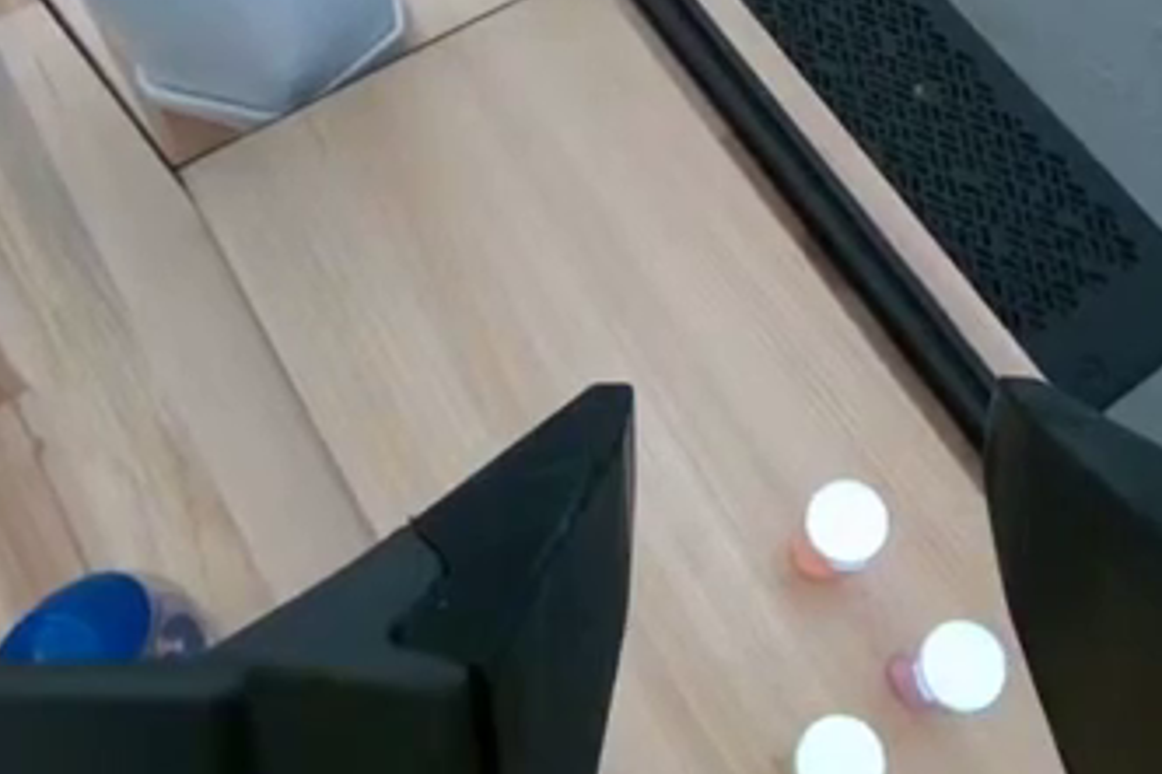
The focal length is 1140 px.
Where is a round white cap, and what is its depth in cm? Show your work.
Position in the image: (838, 754)
Edge pixels: (796, 765), (883, 765)
Size in pixels = 883 − 796 = 87 px
True size ≈ 2.6 cm
Depth = focal length × true size ÷ size in pixels = 1140 × 2.6 ÷ 87 = 34.1 cm
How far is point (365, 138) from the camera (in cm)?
47.6
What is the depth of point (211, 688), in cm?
3.4
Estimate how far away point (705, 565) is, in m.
0.412
